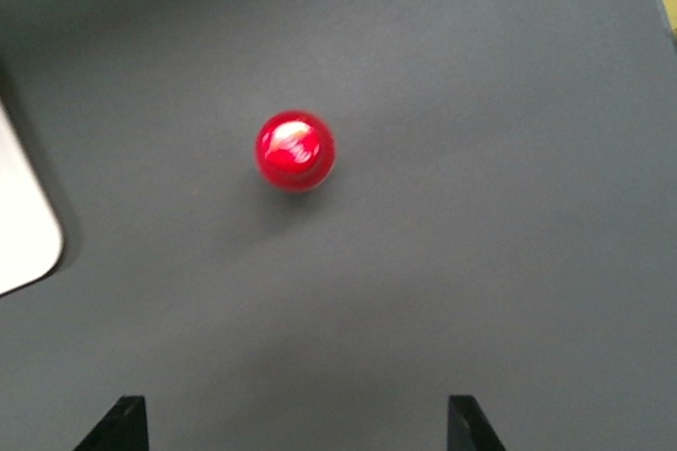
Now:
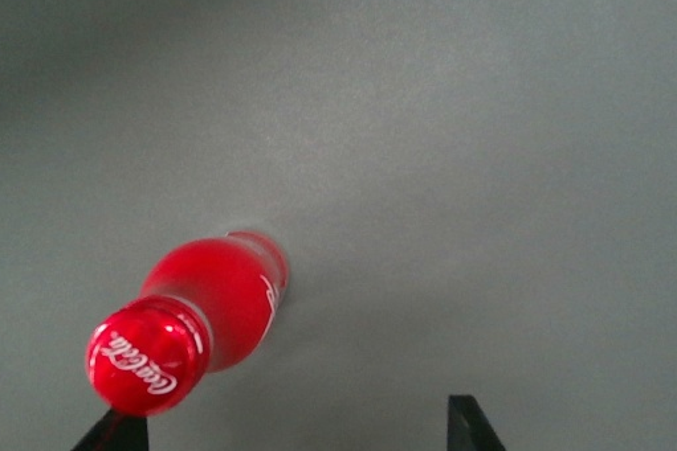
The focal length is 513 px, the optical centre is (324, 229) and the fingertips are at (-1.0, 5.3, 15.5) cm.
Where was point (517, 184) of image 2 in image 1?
[496, 106]
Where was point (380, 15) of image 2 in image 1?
out of view
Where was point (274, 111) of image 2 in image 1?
[326, 40]
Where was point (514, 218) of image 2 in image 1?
[493, 131]
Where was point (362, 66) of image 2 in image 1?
[391, 12]
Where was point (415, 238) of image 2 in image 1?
[421, 140]
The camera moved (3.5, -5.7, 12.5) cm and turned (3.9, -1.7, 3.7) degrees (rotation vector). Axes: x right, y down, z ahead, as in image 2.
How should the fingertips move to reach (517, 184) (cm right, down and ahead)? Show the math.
Same point in image 1: (496, 106)
Lens distortion: small
Without the rotation = (496, 106) rotated by (-3.9, 1.7, -3.7) degrees = (503, 130)
Shift in y = 130 − 184 = -54 px
Pixels from centre = 130 − 229 = -99 px
Depth = (focal length × move down − pixels from centre × move ahead) ÷ shift = (513 × (-5.7) − (-99) × 12.5) ÷ (-54) = (-2924.1 − (-1237.5)) ÷ (-54) = -1686.6 ÷ (-54) = 31.2 cm
Right of the camera = (x − centre x) × depth ÷ focal length = (517 − 324) × 31.2 ÷ 513 = 11.7 cm
Down from the camera = (y − centre y) × depth ÷ focal length = (184 − 229) × 31.2 ÷ 513 = -2.7 cm
Offset = (right, down, depth) − fingertips = (11.7, -2.7, 31.2) − (-1.0, 5.3, 15.5) = (12.7, -8.0, 15.7) cm
If I closed now, would that point be between the fingertips? no
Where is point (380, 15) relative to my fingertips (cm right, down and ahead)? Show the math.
Same point in image 1: out of view, so can't triangulate
Depth ≈ 29.9 cm
Right of the camera = (x − centre x) × depth ÷ focal length = (380 − 324) × 29.9 ÷ 513 = 3.3 cm
Down from the camera = (y − centre y) × depth ÷ focal length = (15 − 229) × 29.9 ÷ 513 = -12.5 cm
Offset = (right, down, depth) − fingertips = (3.3, -12.5, 29.9) − (-1.0, 5.3, 15.5) = (4.3, -17.8, 14.4) cm
If I closed now, would that point be between the fingertips? no
